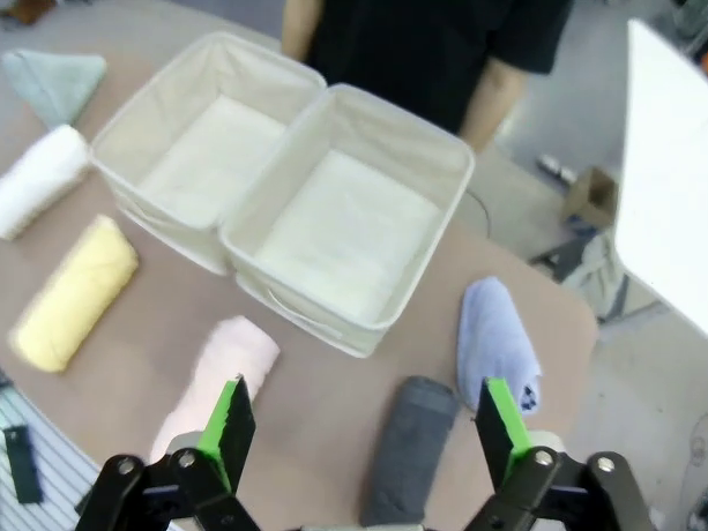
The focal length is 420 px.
Out of the surface at <584, 256> and the surface at <259, 210>, the one further from the camera is the surface at <584, 256>.
In camera coordinates, the surface at <590, 316> has a depth of 627 mm.
The camera's distance to the surface at <344, 10> comes out to 602 mm.
As far as I can tell, the surface at <105, 383> is 494 mm from the camera.
